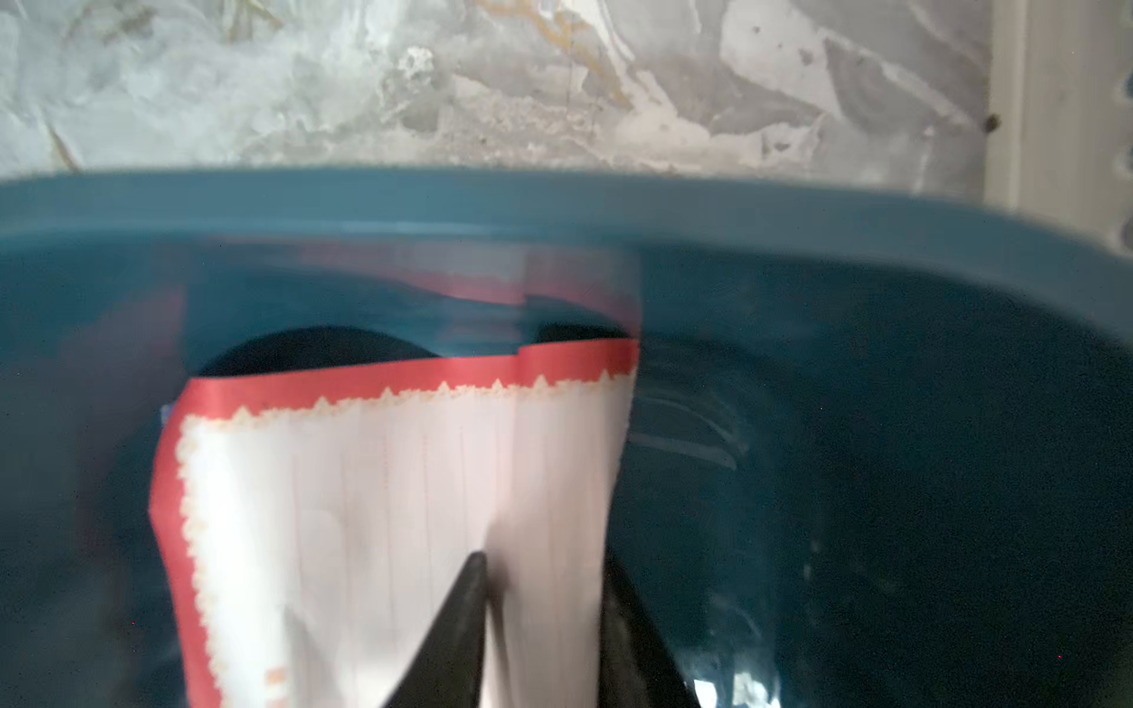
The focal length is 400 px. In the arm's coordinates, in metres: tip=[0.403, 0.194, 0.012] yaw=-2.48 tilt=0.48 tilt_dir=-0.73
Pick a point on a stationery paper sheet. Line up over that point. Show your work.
Stationery paper sheet: at (336, 482)
Going straight down, the gripper lands at: (546, 574)
Error right in the picture ≈ -0.046 m
Error up in the picture ≈ 0.022 m
Picture right, in the arm's axes = (cos(yaw), sin(yaw)) = (cos(-2.48), sin(-2.48)) = (-0.789, -0.614)
Picture up, in the arm's axes = (-sin(yaw), cos(yaw)) = (0.614, -0.789)
Move = error right * picture right + error up * picture up = -0.046 * (-0.789, -0.614) + 0.022 * (0.614, -0.789) = (0.050, 0.011) m
New position = tip + move = (0.403, 0.194) + (0.050, 0.011) = (0.453, 0.205) m
Distance to move = sqrt(0.050^2 + 0.011^2) = 0.051 m
Lined up before moving (within 0.02 m)? 0.051 >= 0.02, so no
